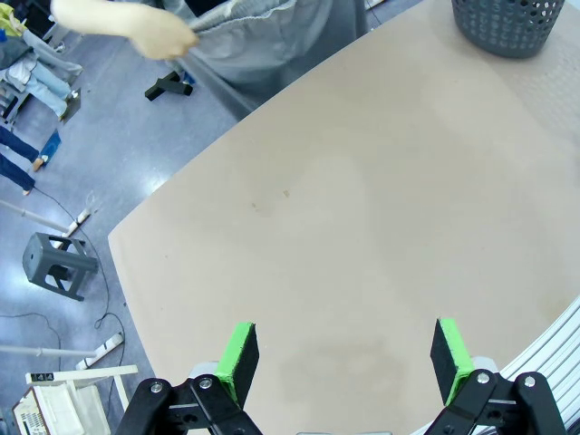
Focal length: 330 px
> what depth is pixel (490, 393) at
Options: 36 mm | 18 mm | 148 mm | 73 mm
73 mm
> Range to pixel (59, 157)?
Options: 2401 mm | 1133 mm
2401 mm
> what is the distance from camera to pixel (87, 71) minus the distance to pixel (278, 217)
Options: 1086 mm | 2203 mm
2203 mm
